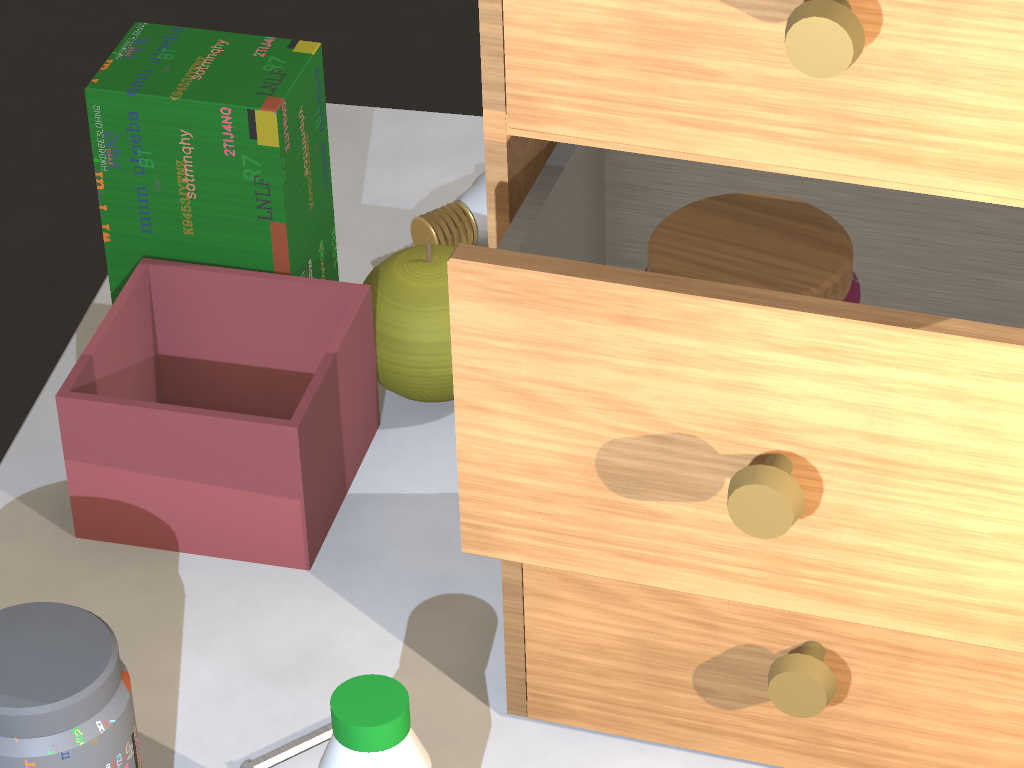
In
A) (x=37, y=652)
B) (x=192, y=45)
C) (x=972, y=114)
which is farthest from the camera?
(x=192, y=45)

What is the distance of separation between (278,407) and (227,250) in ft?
0.28

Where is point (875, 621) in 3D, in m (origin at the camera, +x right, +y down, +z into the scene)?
(0.133, 0.087, 1.120)

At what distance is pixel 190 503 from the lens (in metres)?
1.40

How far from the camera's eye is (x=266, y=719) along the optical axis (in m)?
1.32

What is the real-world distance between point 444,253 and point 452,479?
112mm

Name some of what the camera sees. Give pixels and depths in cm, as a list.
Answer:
- box (213, 153): 143.3 cm

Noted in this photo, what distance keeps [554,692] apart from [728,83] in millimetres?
315

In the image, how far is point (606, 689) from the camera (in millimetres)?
1280

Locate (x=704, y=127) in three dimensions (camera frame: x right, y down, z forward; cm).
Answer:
(7.0, -9.3, 110.6)

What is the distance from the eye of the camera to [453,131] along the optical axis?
67.61 inches

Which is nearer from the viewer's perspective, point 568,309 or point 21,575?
point 568,309

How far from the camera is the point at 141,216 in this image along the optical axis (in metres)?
1.47

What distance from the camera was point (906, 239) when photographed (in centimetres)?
121.6

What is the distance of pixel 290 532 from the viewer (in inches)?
54.92

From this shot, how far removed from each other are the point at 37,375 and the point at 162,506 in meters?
1.77

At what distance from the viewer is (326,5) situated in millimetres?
3757

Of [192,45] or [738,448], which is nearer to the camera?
[738,448]
